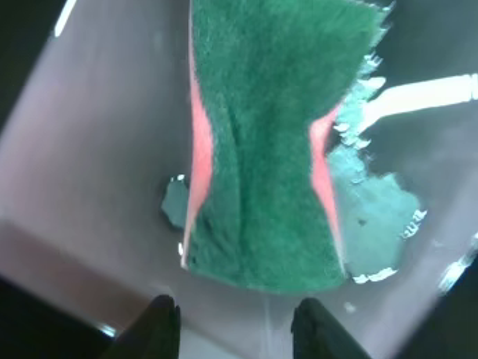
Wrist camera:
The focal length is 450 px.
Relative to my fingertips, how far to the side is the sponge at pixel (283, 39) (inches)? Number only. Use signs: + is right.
0.5
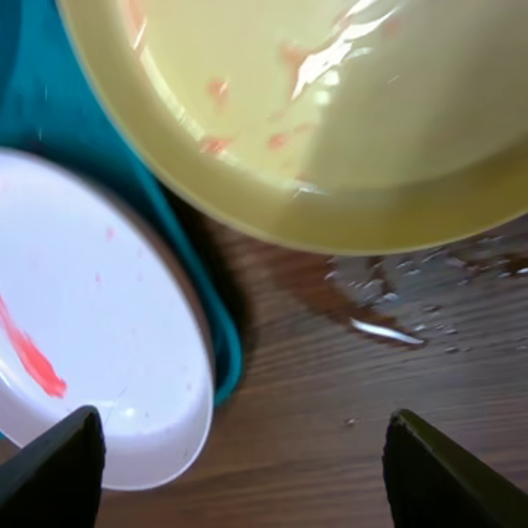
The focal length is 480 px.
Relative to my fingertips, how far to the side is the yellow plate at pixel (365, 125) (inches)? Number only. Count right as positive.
1.6
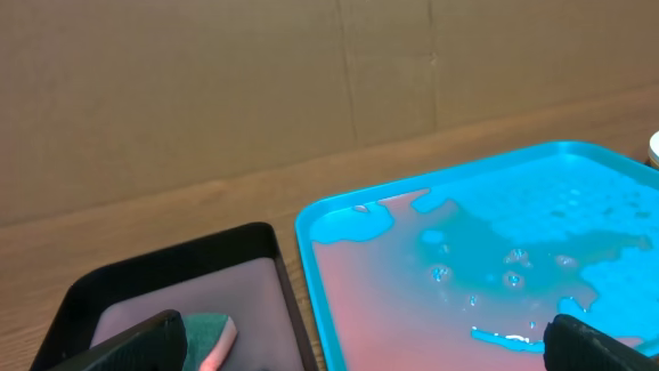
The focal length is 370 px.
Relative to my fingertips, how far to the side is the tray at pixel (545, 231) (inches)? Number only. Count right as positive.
7.1
